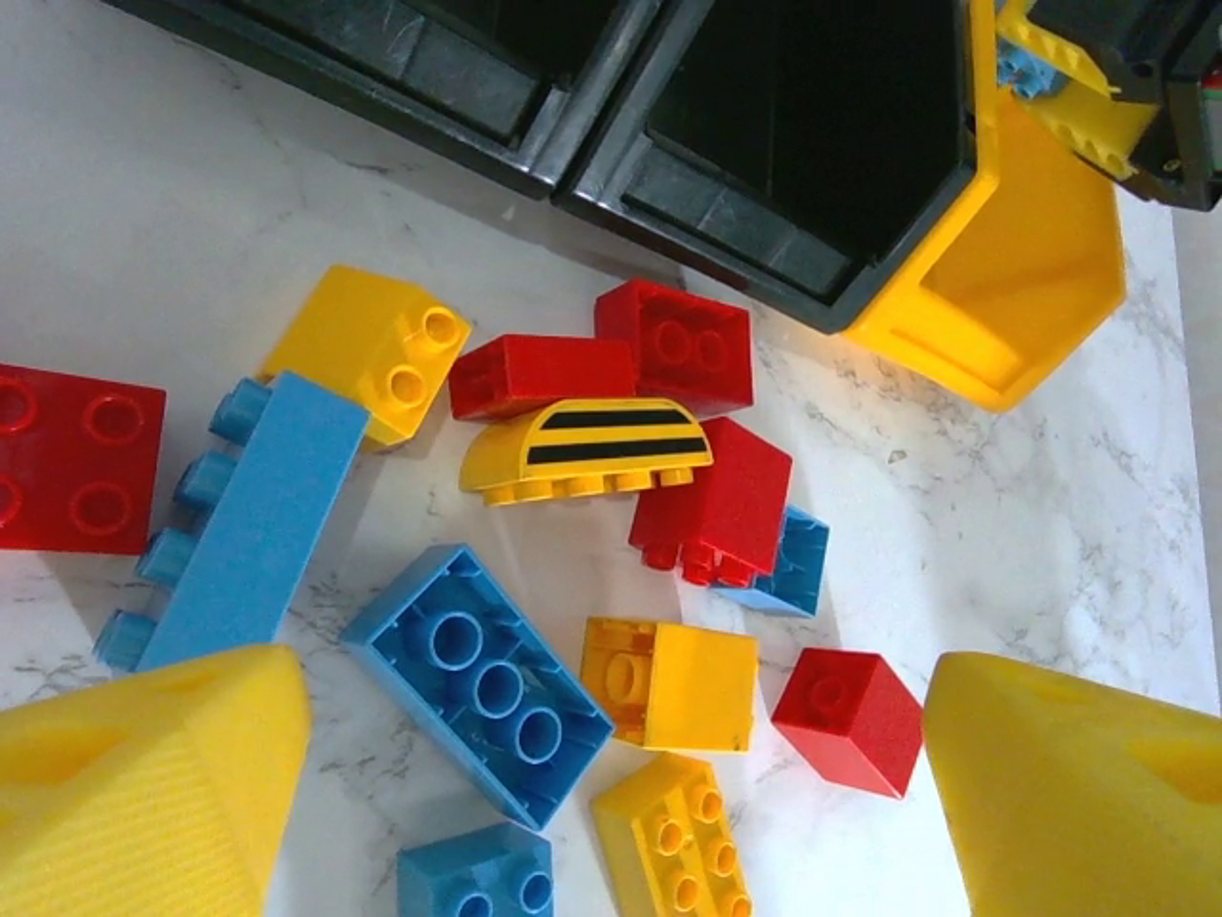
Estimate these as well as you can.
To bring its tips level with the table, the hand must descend 4.1 inches.
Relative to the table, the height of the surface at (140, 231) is 0.0 inches.
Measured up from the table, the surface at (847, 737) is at 1.2 inches.
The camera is 7.1 inches above the table.
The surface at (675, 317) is 0.8 inches above the table.
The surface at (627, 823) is 0.7 inches above the table.
